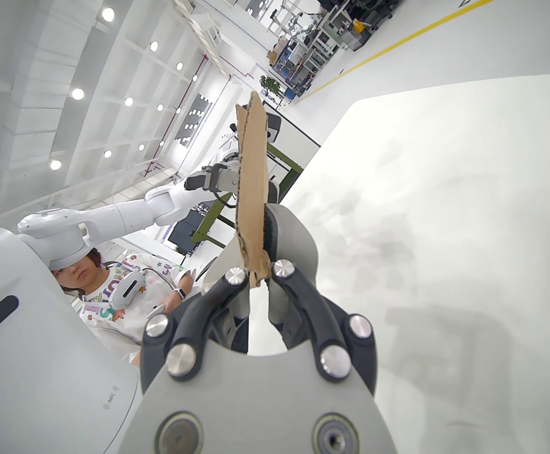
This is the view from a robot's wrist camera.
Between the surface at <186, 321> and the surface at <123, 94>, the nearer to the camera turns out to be the surface at <186, 321>.
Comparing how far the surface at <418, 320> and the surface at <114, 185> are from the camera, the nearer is the surface at <418, 320>.
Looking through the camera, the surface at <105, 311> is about 0.709 meters away.
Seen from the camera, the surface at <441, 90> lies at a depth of 0.308 meters.
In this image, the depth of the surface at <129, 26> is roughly 3.558 meters.
